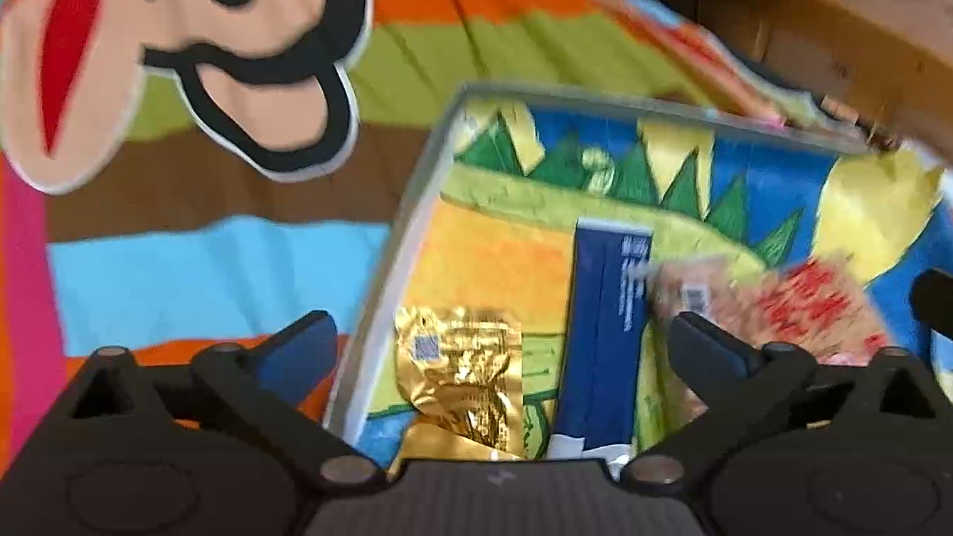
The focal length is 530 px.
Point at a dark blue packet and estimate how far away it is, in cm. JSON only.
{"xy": [603, 335], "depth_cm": 25.6}
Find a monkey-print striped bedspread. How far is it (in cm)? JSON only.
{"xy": [179, 137], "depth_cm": 26.5}
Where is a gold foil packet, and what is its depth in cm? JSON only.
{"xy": [460, 368], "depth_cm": 24.5}
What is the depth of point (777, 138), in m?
0.328
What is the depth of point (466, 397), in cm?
23.5
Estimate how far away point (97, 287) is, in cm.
21.3
